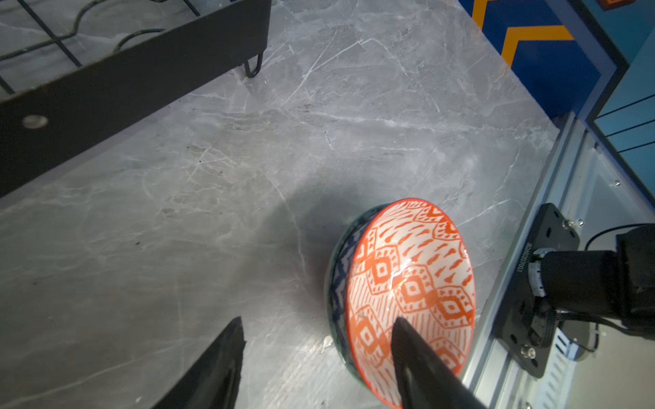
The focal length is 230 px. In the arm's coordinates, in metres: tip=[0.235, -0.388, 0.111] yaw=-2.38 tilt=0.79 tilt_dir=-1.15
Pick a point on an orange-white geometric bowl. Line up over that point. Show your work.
Orange-white geometric bowl: pixel (410, 278)
Going straight down, the gripper lands at: (277, 301)
Offset right in the picture ≈ 0.109 m
Offset up in the picture ≈ 0.015 m
Picture right, in the arm's axes = (cos(yaw), sin(yaw)) = (cos(-2.38), sin(-2.38)) = (-0.724, -0.690)
Picture up, in the arm's axes = (-sin(yaw), cos(yaw)) = (0.690, -0.724)
Move = offset right × picture right + offset up × picture up = 0.109 × (-0.724, -0.690) + 0.015 × (0.690, -0.724) = (-0.069, -0.086) m
New position = tip + move = (0.235, -0.388) + (-0.069, -0.086) = (0.166, -0.474) m
Distance to move = √((-0.069)² + (-0.086)²) = 0.110 m
Lined up to begin with (within 0.02 m)? 0.110 ≥ 0.02, so no
